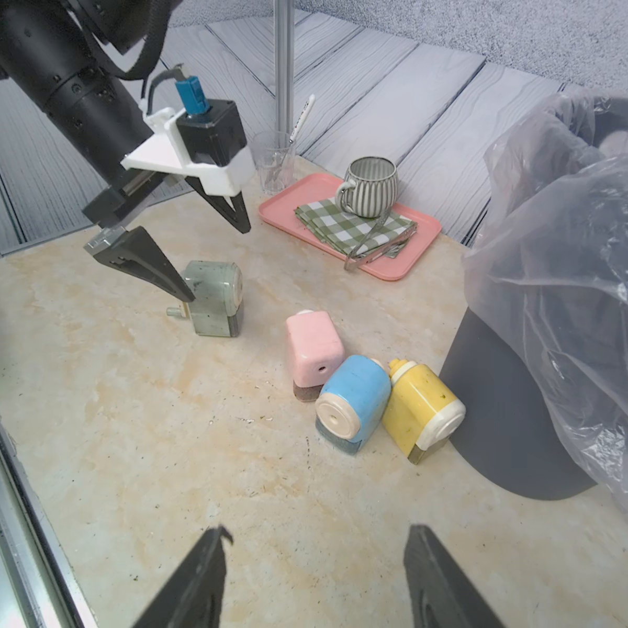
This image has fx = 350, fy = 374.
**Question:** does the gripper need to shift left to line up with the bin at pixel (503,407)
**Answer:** nope

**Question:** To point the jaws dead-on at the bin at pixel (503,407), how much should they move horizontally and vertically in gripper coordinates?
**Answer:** right by 15.5 centimeters, down by 9.9 centimeters

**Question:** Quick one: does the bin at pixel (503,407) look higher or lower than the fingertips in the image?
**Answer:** higher

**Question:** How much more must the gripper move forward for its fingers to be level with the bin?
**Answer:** around 18.2 centimeters

